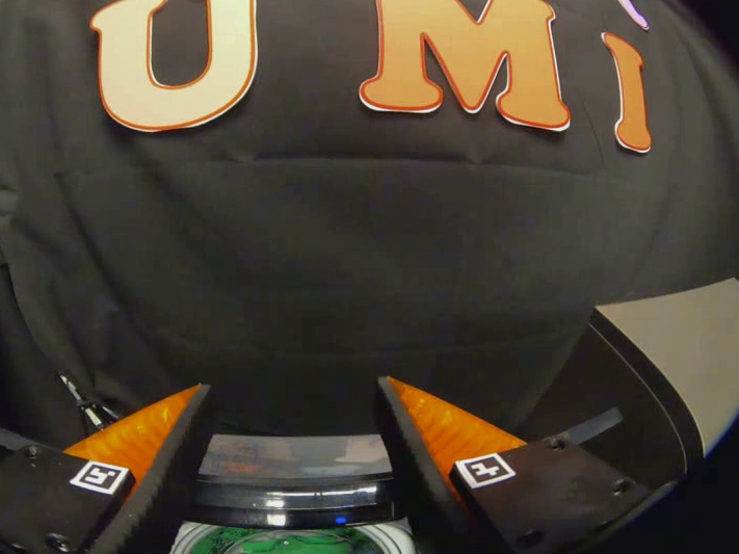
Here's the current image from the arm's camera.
> Which is more close to camera, the surface at (527, 332) or the surface at (302, 213)?
surface at (302, 213)
> Which is more close to camera, the surface at (440, 427) or the surface at (375, 66)?
surface at (440, 427)
> Which is more close to camera, the surface at (223, 96) or the surface at (520, 362)?
surface at (223, 96)
> Estimate the camera's range to the surface at (19, 333). (in millimeters) Roughly is fine. Number only.
404
> I'd like to know the distance between the surface at (375, 66) and the surface at (527, 332). (in millimeters) Roughly is fine. Number only.
607
> The surface at (223, 96) is how far from the surface at (520, 362) (millimeters)? Roughly is fine. Number only.
792
